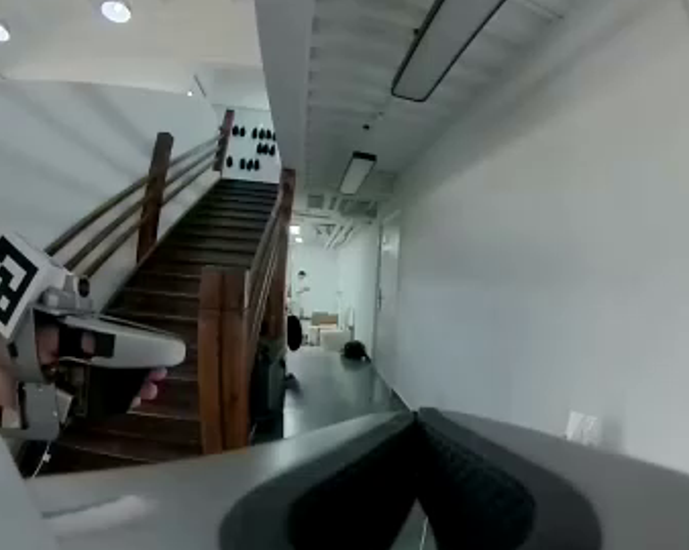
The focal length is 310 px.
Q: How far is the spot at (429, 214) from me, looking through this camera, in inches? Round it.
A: The camera is 101 inches from the spot at (429, 214).
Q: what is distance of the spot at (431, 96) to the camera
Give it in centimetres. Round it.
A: 191 centimetres from the camera.
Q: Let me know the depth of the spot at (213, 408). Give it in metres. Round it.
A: It's 1.10 metres away.
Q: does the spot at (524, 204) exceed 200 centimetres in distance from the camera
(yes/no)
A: no
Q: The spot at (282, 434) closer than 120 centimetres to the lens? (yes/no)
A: no
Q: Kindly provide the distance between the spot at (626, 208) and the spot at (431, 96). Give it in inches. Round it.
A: That's roughly 64 inches.
